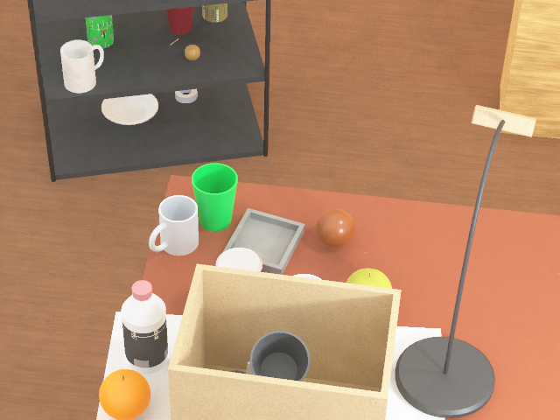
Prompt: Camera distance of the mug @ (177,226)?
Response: 2.25 m.

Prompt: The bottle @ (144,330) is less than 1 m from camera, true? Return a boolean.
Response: False

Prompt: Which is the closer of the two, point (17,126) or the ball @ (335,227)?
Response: The ball @ (335,227).

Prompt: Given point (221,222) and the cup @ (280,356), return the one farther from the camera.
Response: Point (221,222).

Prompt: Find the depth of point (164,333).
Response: 2.08 m.

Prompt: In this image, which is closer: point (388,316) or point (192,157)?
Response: Point (388,316).

